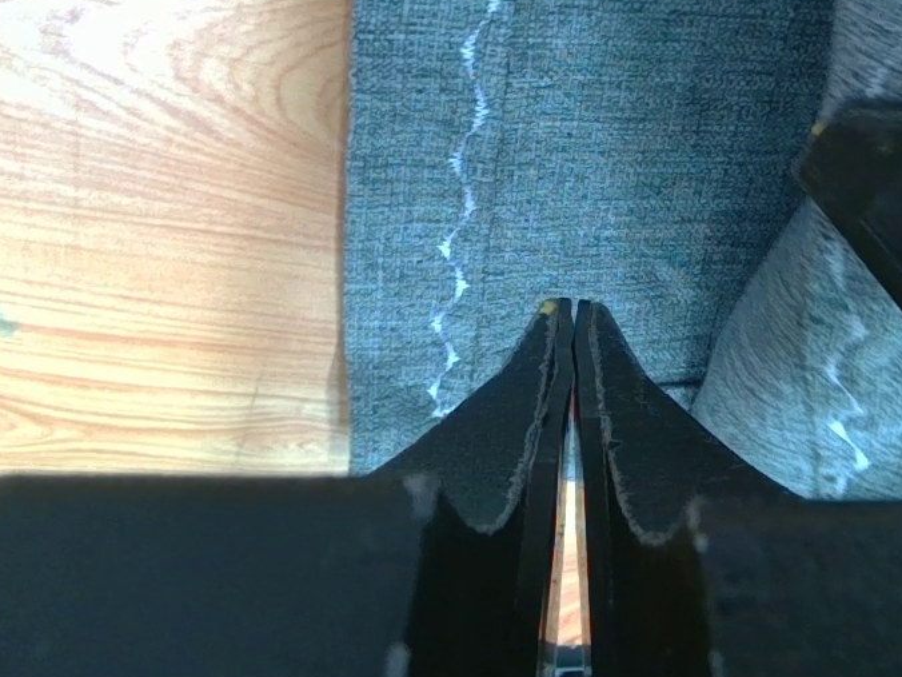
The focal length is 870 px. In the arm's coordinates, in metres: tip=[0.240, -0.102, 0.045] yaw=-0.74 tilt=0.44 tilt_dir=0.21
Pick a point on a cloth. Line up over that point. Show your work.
Cloth: pixel (614, 27)
Going straight down, the gripper lands at: (529, 221)
Offset right in the image ≈ 0.017 m
Offset up in the image ≈ 0.039 m
Image right, in the arm's axes = (cos(yaw), sin(yaw)) = (cos(-0.74), sin(-0.74)) = (0.738, -0.674)
Image up, in the arm's axes = (-sin(yaw), cos(yaw)) = (0.674, 0.738)
Move = offset right × image right + offset up × image up = 0.017 × (0.738, -0.674) + 0.039 × (0.674, 0.738) = (0.039, 0.017) m
Target = tip + move = (0.240, -0.102) + (0.039, 0.017) = (0.279, -0.085) m
Distance to move = √(0.039² + 0.017²) = 0.043 m
Lined up before moving (within 0.02 m)? 0.043 ≥ 0.02, so no
